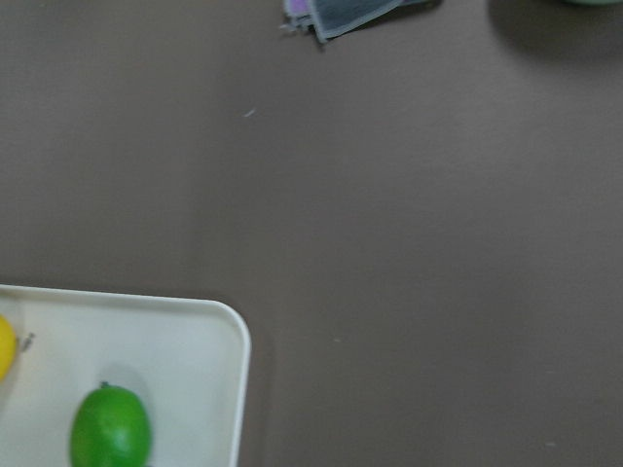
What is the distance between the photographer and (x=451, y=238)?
1.047 feet

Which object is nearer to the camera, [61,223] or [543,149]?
[543,149]

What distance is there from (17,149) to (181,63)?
0.17 meters

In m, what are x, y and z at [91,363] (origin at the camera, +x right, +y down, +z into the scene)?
(-0.174, 0.104, 0.355)

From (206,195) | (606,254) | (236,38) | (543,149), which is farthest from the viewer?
(236,38)

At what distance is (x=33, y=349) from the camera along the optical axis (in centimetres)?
36.8

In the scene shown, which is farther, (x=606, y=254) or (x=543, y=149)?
(x=543, y=149)

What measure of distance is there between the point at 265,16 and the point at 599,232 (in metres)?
0.31

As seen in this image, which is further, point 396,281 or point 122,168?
point 122,168

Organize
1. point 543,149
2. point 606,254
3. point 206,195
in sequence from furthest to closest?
point 206,195, point 543,149, point 606,254

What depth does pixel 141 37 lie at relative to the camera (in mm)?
413

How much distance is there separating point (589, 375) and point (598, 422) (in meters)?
0.03

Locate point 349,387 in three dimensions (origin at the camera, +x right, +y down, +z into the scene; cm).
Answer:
(2.6, 10.8, 31.3)

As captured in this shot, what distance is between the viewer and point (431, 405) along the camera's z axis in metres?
0.30

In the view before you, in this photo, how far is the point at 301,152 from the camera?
0.36 metres

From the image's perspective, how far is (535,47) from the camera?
334 millimetres

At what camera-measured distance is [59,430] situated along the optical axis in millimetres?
349

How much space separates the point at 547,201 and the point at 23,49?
1.614 ft

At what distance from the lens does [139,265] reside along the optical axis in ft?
1.20

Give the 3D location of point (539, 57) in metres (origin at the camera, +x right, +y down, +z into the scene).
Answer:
(0.168, -0.129, 0.332)

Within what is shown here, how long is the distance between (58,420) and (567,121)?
443 millimetres

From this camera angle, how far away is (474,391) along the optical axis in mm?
296

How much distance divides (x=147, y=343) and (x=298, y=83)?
240 millimetres
